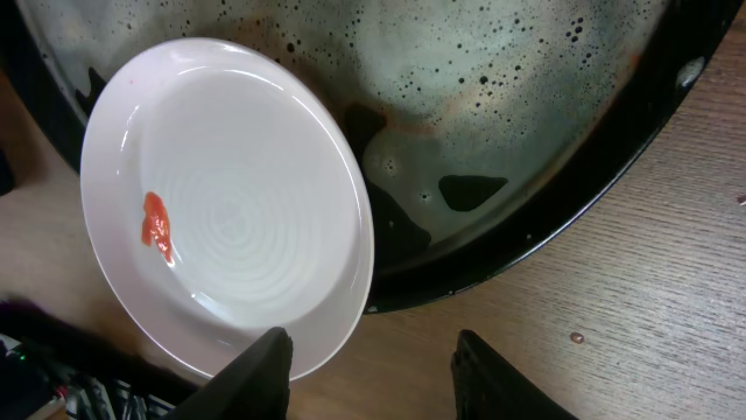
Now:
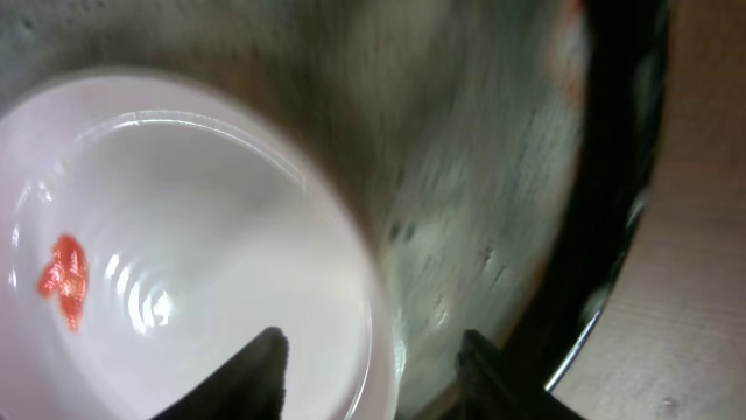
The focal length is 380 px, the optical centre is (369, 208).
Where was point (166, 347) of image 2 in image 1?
[291, 160]
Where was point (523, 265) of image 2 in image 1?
[619, 67]
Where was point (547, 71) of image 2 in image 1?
out of view
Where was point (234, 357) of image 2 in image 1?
on the gripper
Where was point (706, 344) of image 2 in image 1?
out of view
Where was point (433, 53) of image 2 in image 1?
out of view
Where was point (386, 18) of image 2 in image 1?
out of view
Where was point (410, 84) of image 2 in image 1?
out of view
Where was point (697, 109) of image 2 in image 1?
out of view
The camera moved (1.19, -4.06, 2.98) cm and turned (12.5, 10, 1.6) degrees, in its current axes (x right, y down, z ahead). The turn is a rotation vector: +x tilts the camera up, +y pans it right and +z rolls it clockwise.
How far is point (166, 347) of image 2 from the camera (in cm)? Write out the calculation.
Match in image 1: (291, 160)
Lens distortion: small
Without the rotation = (291, 160) rotated by (-12.5, -10, -1.6) degrees = (218, 246)
Shift in y = 246 - 347 = -101 px
Pixels from centre = 246 - 208 = 38 px
Depth = (focal length × move down - pixels from centre × move ahead) / shift = (380 × (-4.06) - 38 × 2.98) / (-101) = (-1542.8 - 113.24) / (-101) = -1656.04 / (-101) = 16.4 cm
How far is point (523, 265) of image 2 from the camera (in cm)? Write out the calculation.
Match in image 1: (619, 67)
Lens distortion: small
Without the rotation = (619, 67) rotated by (-12.5, -10, -1.6) degrees = (521, 159)
Shift in y = 159 - 265 = -106 px
Pixels from centre = 159 - 208 = -49 px
Depth = (focal length × move down - pixels from centre × move ahead) / shift = (380 × (-4.06) - (-49) × 2.98) / (-106) = (-1542.8 - (-146.02)) / (-106) = -1396.78 / (-106) = 13.2 cm
